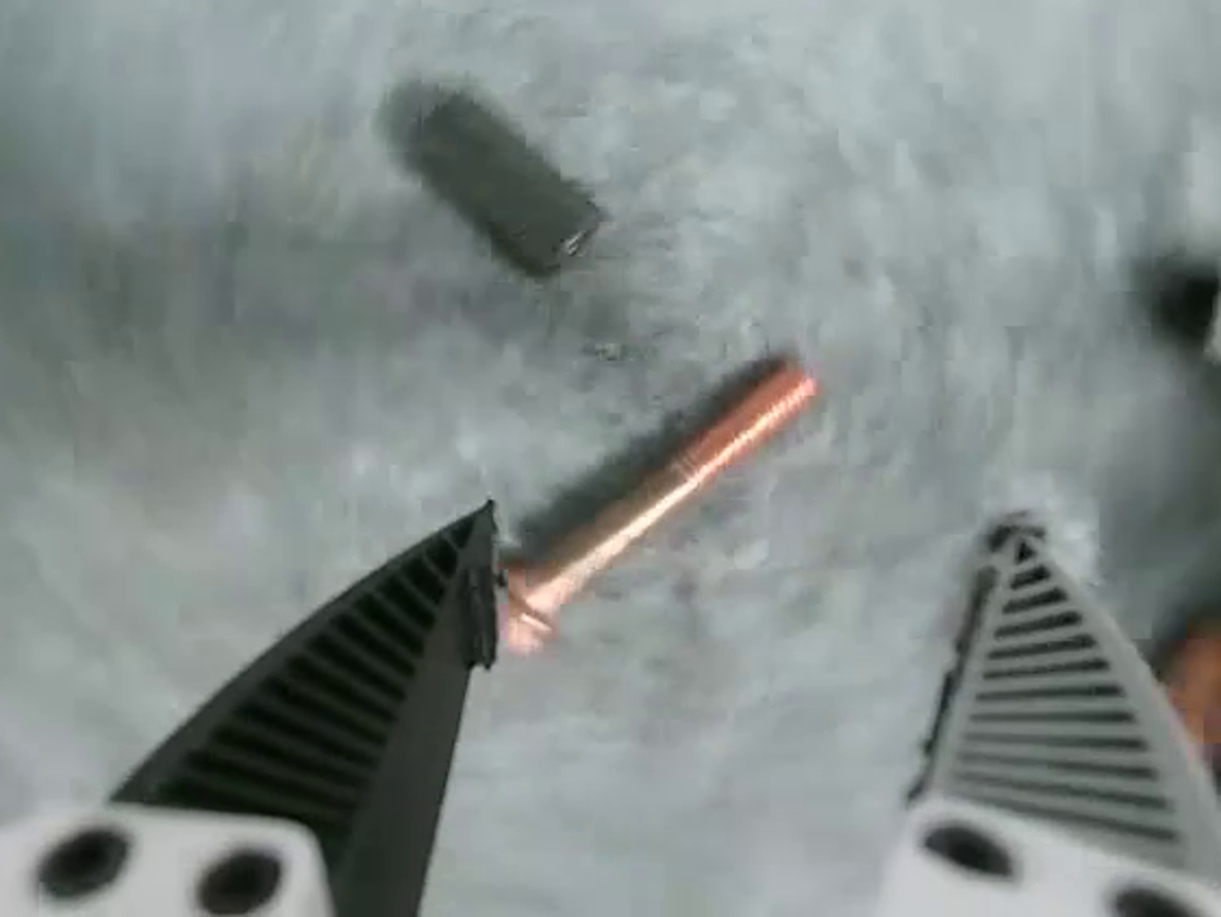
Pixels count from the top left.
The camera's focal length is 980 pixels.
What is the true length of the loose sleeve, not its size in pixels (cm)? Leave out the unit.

4.7

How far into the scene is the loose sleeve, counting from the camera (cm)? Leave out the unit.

17.4

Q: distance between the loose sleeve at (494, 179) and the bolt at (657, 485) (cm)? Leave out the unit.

6.2

